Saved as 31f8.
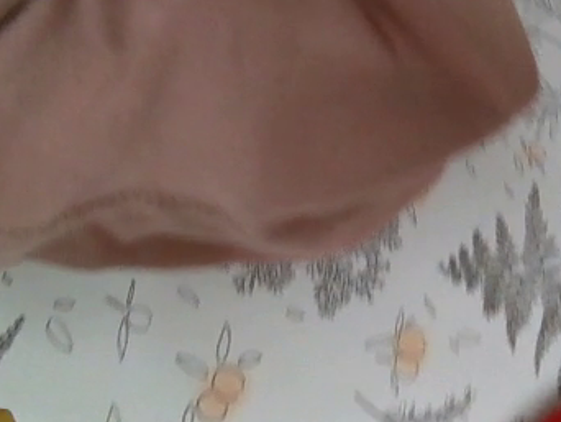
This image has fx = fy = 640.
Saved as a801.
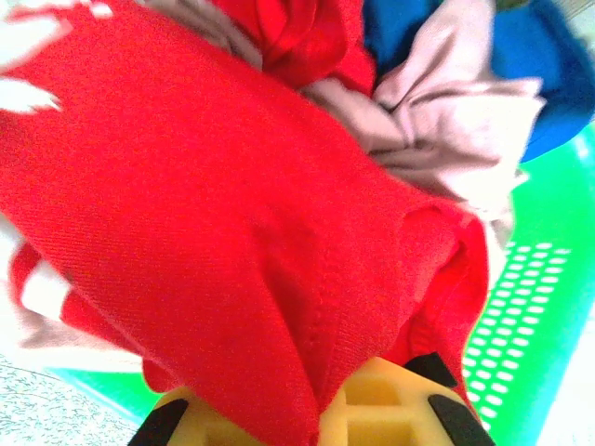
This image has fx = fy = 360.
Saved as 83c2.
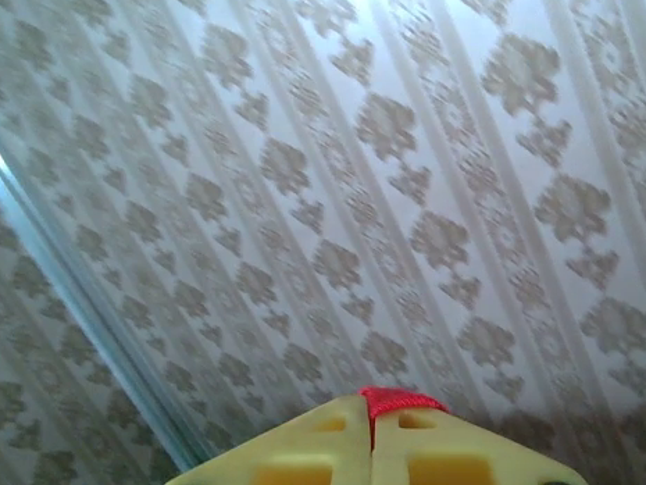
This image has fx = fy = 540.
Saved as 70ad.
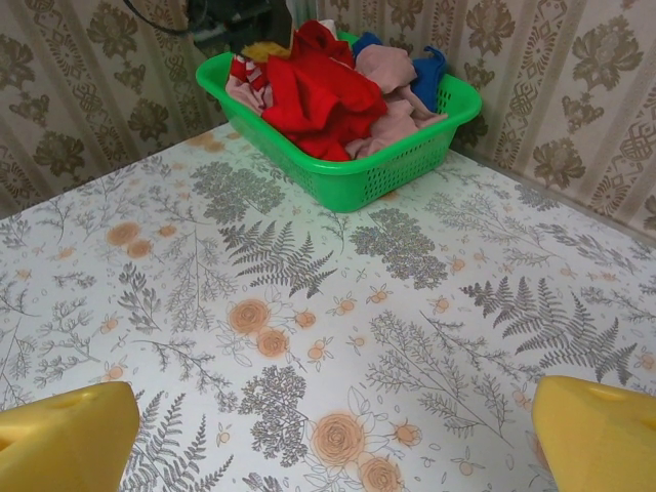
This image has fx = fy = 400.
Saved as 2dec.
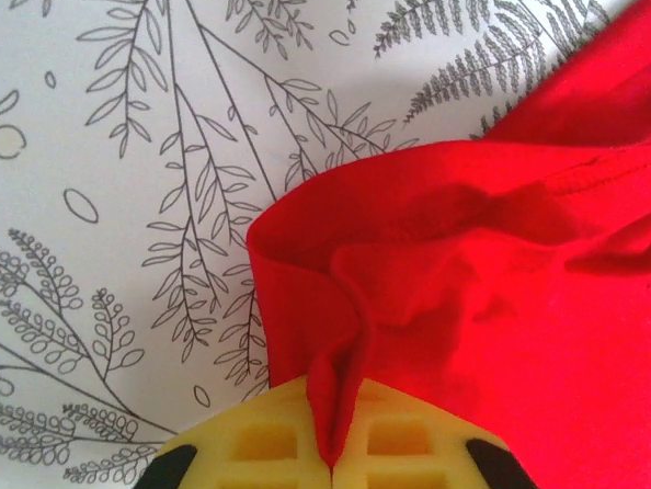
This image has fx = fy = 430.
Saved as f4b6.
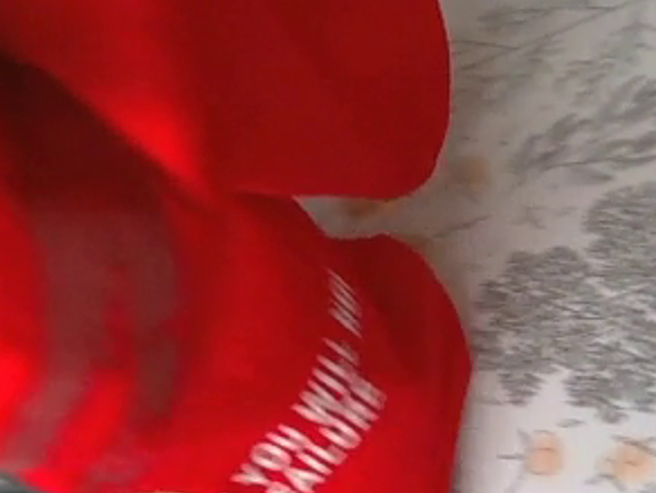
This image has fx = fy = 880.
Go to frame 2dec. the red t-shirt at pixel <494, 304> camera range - 4.6 in
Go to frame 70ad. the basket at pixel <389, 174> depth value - 18.7 in
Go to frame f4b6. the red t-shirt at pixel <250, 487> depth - 9.1 in
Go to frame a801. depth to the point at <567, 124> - 7.4 in
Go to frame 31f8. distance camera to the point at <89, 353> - 7.0 in
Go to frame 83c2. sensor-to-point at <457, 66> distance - 18.5 in
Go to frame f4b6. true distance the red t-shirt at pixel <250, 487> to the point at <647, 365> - 5.7 in
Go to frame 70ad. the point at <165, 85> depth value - 25.4 in
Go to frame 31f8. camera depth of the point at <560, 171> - 9.4 in
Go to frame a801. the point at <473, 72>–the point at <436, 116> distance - 1.0 in
